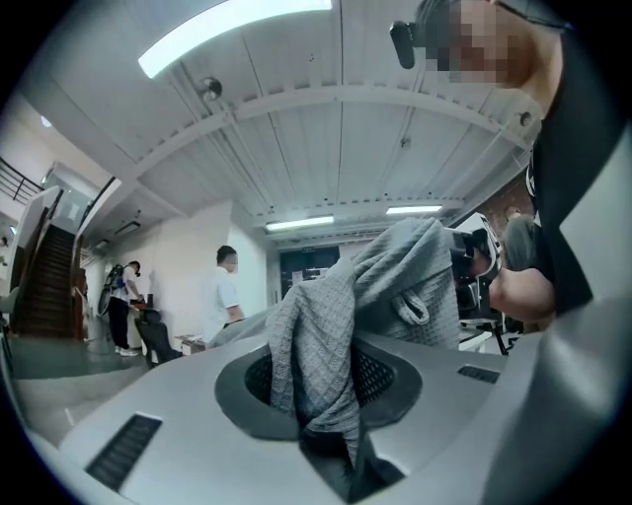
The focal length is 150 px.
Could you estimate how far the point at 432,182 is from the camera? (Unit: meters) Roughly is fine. 2.28 m.
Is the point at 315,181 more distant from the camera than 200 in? No.
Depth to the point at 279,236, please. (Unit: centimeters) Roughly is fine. 384 cm.
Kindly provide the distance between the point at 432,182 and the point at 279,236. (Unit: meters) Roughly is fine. 3.65 m.
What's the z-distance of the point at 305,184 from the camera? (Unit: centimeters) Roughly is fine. 231 cm.
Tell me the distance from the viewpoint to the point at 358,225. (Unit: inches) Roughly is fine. 141 in.
